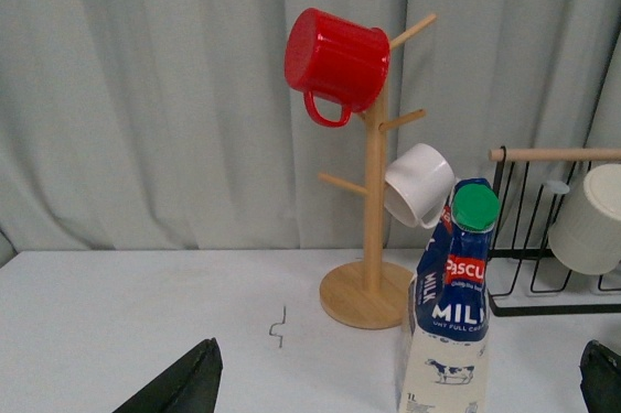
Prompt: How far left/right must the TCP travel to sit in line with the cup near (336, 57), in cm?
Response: Left: 2.1 centimeters

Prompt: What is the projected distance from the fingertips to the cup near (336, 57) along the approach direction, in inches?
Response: 12.1 inches

